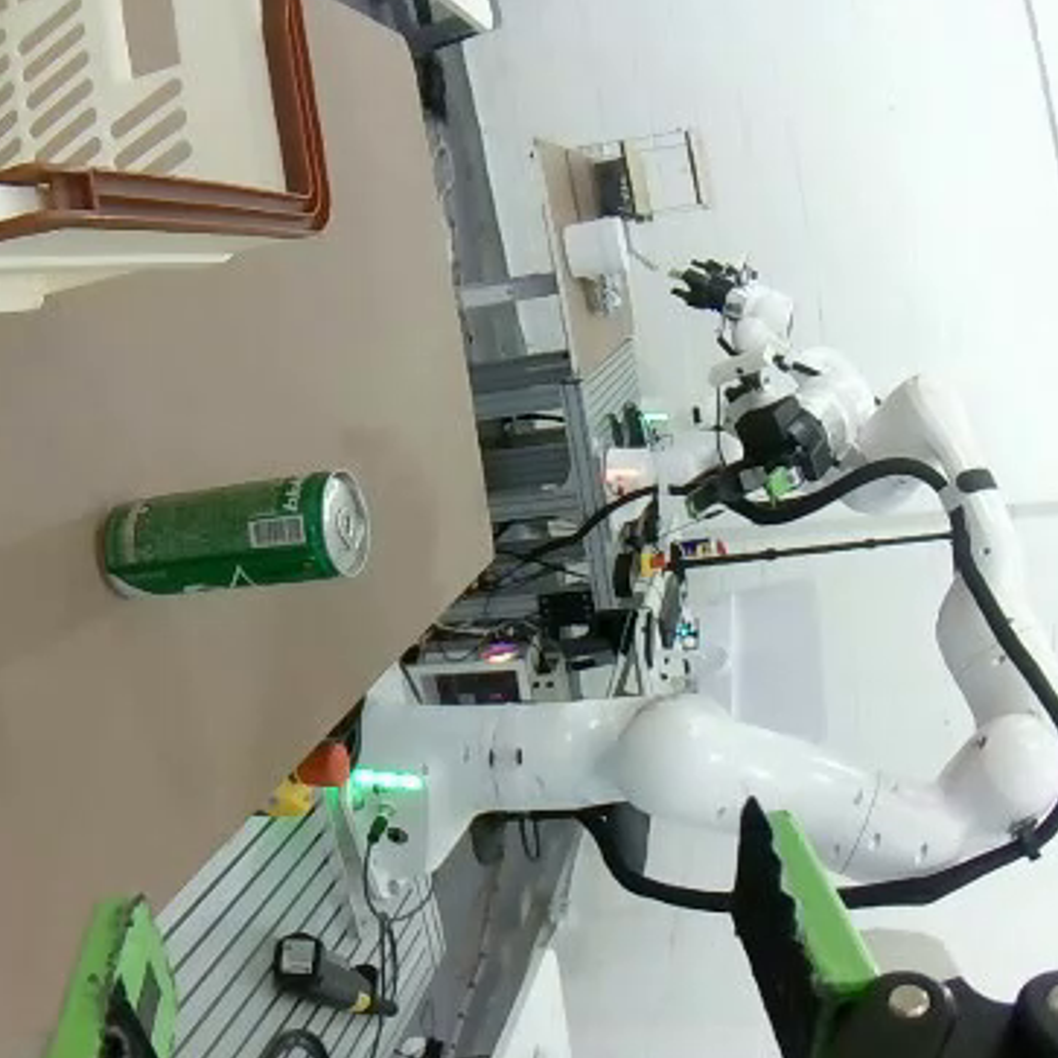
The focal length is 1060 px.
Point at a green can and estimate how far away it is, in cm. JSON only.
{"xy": [304, 526], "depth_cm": 48.1}
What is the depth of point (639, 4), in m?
3.77
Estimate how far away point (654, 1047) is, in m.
3.49
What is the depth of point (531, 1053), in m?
1.31
